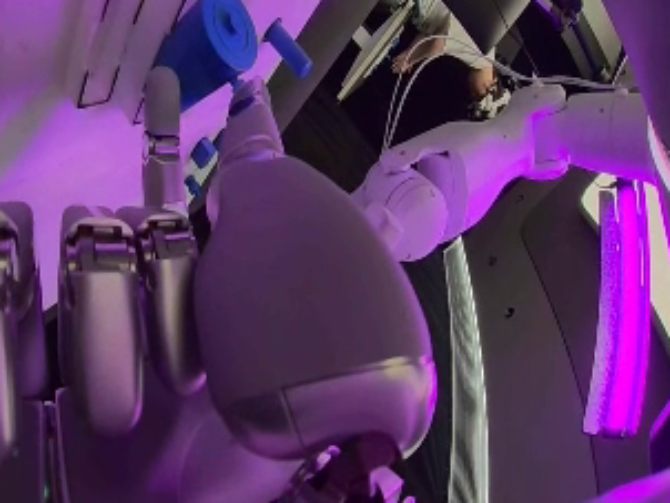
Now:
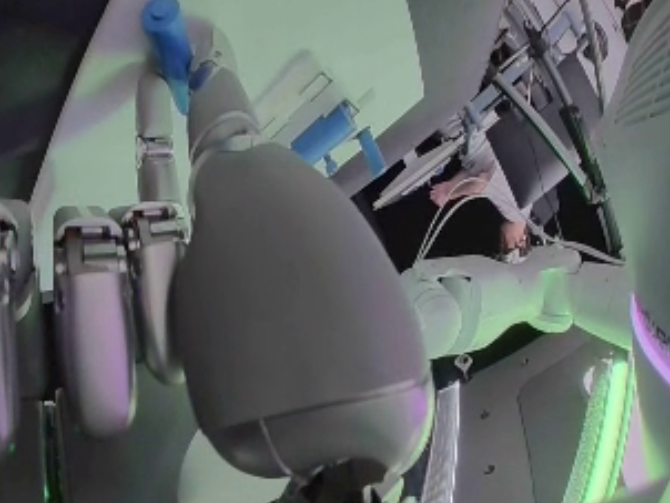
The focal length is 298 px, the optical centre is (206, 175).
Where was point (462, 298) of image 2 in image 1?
[443, 178]
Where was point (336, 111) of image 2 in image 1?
[180, 20]
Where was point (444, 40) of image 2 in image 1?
out of view
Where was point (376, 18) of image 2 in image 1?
out of view
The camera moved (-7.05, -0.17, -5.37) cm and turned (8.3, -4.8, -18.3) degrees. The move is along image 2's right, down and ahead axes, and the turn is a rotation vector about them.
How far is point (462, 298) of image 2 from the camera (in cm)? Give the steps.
Same point in image 1: (443, 178)
Lens distortion: too large to triangulate
Estimated depth ≈ 29.6 cm
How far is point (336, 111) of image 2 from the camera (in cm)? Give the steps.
Same point in image 1: (180, 20)
Lens distortion: too large to triangulate
Estimated depth ≈ 18.2 cm
